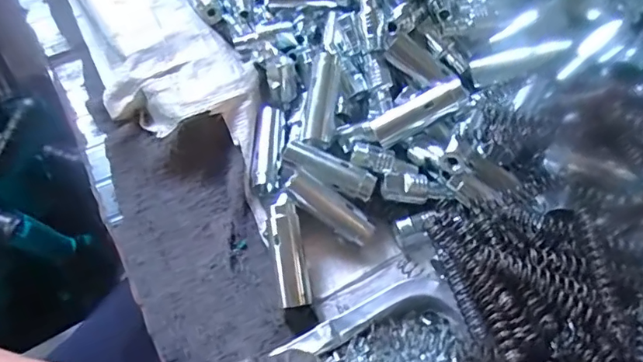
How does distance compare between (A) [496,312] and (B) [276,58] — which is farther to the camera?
(B) [276,58]

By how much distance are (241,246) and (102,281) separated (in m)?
0.327

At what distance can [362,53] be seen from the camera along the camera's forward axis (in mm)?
423

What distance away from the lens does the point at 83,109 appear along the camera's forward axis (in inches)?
18.01

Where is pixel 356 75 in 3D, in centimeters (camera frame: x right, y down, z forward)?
(2.8, -8.4, 41.6)

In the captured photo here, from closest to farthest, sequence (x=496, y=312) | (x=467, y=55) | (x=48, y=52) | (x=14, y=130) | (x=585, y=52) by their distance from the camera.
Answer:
(x=496, y=312), (x=585, y=52), (x=467, y=55), (x=48, y=52), (x=14, y=130)

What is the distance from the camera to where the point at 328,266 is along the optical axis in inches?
14.88

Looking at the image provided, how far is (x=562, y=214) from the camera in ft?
1.065

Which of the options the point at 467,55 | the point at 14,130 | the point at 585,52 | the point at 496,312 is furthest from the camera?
the point at 14,130

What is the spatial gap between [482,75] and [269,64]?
167mm

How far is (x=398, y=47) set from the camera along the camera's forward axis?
0.396 m

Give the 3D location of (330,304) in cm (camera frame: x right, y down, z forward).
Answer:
(0.6, 8.5, 36.2)

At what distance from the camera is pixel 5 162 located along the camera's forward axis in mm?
571

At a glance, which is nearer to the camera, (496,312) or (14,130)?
(496,312)

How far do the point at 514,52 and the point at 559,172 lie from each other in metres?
0.103

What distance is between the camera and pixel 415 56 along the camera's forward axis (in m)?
0.397

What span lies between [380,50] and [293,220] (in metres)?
0.150

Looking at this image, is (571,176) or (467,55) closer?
(571,176)

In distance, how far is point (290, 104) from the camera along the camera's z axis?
433 mm

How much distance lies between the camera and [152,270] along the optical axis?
376 mm

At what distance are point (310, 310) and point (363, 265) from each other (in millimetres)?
49

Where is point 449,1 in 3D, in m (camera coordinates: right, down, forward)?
(0.099, -0.139, 0.406)

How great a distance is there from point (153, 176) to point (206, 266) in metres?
0.088
